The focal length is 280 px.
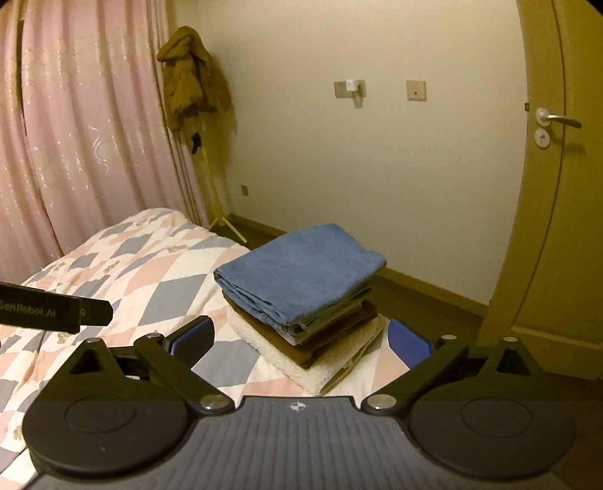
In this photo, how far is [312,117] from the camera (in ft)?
4.681

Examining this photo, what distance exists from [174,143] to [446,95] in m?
1.765

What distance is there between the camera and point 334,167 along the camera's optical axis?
1.501 meters

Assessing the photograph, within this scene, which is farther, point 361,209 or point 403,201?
point 361,209

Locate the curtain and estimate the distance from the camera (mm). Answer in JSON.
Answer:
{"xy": [87, 132], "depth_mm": 1321}

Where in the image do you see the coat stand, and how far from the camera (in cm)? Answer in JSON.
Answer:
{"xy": [210, 169], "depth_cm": 201.7}

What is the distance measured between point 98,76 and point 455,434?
2178 millimetres

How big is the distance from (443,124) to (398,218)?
54.8 cm

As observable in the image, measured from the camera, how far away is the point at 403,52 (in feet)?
3.035

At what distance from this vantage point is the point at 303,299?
0.404m

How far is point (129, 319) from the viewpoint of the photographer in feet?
2.100

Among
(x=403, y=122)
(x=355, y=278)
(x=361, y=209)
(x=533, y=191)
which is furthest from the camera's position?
(x=361, y=209)

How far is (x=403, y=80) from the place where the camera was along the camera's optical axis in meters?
1.003

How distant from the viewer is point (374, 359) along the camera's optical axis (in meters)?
0.488

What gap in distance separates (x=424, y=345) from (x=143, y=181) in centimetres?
212.2

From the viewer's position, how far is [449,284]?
1.331 m

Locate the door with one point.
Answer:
(557, 188)

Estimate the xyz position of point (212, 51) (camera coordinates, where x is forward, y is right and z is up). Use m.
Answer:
(1.643, -0.657, 1.540)

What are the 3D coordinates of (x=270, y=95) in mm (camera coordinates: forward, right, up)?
(1542, -185, 995)

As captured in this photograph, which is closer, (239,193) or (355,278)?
(355,278)
